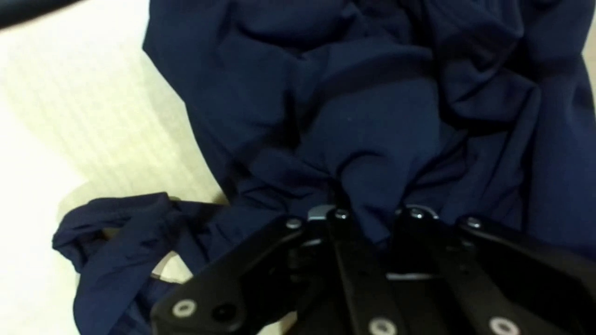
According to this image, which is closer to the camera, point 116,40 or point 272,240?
point 272,240

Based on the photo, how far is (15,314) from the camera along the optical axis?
18.2 centimetres

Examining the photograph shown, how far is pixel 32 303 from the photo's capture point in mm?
183

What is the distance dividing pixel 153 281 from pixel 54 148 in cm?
8.5

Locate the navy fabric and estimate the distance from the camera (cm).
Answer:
(368, 125), 14.5 cm

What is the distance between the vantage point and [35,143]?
172mm

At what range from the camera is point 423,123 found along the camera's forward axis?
0.484ft

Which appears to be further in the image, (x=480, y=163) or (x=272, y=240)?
(x=480, y=163)

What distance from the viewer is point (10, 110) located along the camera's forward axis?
169mm

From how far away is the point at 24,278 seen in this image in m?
0.180

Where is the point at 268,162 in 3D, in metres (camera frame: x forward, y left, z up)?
(0.156, 0.014, 0.003)

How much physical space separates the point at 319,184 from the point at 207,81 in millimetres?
69

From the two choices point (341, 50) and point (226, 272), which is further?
point (341, 50)

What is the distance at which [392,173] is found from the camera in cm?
13.9

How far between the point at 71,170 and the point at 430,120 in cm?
17.8

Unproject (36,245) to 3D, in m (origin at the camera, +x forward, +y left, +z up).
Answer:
(0.179, 0.138, -0.040)

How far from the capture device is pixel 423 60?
0.156 metres

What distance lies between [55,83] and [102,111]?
0.025 metres
